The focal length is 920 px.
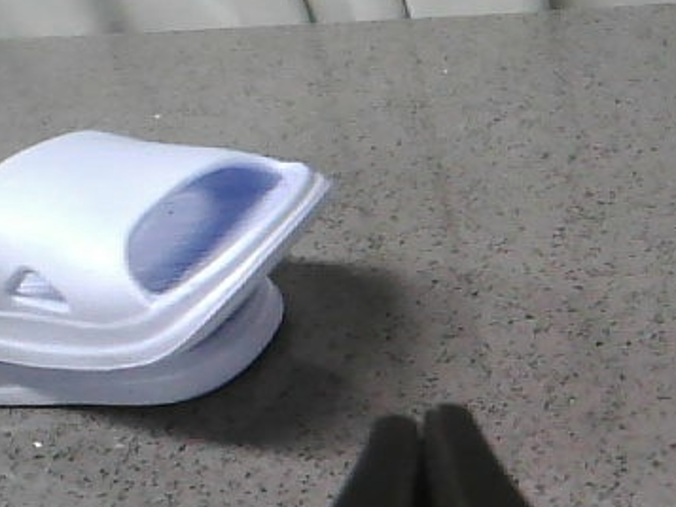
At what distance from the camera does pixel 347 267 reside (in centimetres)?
41.6

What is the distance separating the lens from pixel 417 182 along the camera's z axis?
45.6 cm

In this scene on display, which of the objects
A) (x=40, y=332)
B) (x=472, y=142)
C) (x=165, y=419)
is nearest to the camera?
(x=40, y=332)

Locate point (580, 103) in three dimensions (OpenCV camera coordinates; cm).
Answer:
(12.6, -7.9, 47.3)

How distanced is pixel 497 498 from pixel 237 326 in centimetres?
27.7

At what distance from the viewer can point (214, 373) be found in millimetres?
355

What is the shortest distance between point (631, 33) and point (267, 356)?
0.957ft

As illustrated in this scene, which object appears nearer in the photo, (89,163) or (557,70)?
(89,163)

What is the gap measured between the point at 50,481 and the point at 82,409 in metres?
0.035

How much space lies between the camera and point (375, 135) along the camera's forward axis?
1.654 ft

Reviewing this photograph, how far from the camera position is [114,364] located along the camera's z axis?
0.298 meters

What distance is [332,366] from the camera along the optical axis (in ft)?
1.208

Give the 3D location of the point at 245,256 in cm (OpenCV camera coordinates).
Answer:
(-2.9, 0.1, 29.9)

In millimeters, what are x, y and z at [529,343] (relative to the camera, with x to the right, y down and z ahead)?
(72, 34, 347)

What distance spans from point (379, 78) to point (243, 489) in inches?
11.74

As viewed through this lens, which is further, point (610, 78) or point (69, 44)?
point (69, 44)

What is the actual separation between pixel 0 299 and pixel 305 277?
0.133 metres

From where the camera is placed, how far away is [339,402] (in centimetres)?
35.1

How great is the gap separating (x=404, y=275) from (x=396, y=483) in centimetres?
30.9

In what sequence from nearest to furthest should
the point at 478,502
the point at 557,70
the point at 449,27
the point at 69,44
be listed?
the point at 478,502 < the point at 557,70 < the point at 449,27 < the point at 69,44

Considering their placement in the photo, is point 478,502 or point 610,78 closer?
point 478,502

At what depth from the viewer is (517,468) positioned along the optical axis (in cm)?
30.4

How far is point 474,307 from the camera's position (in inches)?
14.66
